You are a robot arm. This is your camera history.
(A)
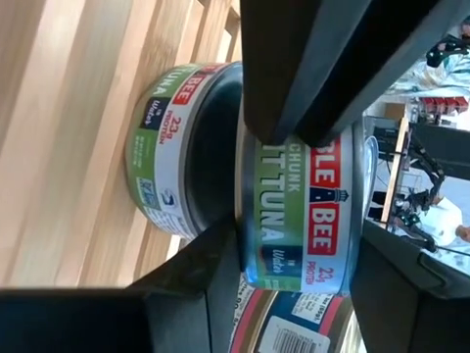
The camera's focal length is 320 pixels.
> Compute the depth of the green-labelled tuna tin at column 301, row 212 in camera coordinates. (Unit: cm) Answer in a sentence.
The green-labelled tuna tin at column 301, row 212 appears at a camera distance of 8.5 cm.
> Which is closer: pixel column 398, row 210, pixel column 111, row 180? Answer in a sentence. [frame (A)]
Between pixel column 111, row 180 and pixel column 398, row 210, the nearer to the camera turns out to be pixel column 111, row 180.
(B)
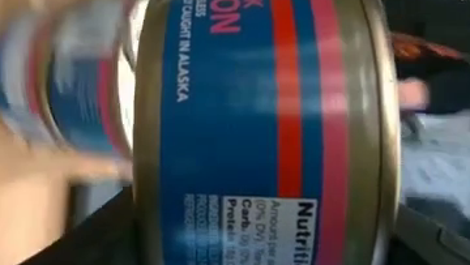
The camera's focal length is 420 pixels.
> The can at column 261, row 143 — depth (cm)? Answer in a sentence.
Along the camera's viewing axis, the can at column 261, row 143 is 7.4 cm out.
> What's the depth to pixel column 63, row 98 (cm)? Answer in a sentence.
Judging by eye, pixel column 63, row 98 is 17.3 cm from the camera.
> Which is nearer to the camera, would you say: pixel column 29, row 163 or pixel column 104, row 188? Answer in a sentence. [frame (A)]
Of pixel column 29, row 163 and pixel column 104, row 188, the one in front from the camera's view is pixel column 29, row 163.
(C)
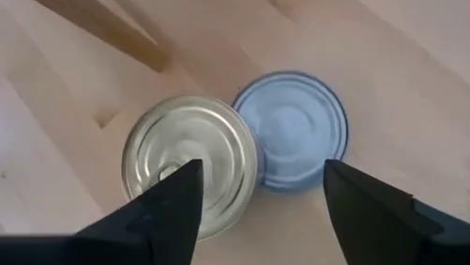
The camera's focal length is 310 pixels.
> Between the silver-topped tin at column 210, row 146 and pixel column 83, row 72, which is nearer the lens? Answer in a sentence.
Comparing pixel column 83, row 72 with the silver-topped tin at column 210, row 146, the nearer to the camera is the silver-topped tin at column 210, row 146.
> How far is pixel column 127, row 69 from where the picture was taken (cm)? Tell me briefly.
Pixel column 127, row 69 is at a depth of 28.5 cm.
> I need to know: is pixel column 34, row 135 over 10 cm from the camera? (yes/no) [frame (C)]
yes
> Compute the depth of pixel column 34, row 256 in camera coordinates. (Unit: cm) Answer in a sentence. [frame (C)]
Pixel column 34, row 256 appears at a camera distance of 3.7 cm.
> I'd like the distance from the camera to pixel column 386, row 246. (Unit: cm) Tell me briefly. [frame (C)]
Pixel column 386, row 246 sits 7.3 cm from the camera.
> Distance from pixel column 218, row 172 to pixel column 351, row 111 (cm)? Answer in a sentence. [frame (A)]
A straight line from pixel column 351, row 111 to pixel column 218, row 172 would be 5.1 cm long.
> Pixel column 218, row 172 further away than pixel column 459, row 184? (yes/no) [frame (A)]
no
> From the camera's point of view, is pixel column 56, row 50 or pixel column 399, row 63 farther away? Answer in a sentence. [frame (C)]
Between pixel column 56, row 50 and pixel column 399, row 63, the one that lies farther from the camera is pixel column 56, row 50.
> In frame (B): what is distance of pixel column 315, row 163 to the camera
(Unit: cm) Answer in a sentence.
In camera coordinates, pixel column 315, row 163 has a depth of 7.4 cm.
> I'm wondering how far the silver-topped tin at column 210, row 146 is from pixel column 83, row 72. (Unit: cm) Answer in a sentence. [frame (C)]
distance from pixel column 83, row 72 to the silver-topped tin at column 210, row 146 is roughly 19.2 cm
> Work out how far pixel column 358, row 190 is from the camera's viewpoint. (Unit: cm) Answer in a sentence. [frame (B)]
Relative to the camera, pixel column 358, row 190 sits at a depth of 7.5 cm.
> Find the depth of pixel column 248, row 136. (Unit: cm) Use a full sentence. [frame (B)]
The distance between the camera and pixel column 248, row 136 comes out to 7.5 cm.
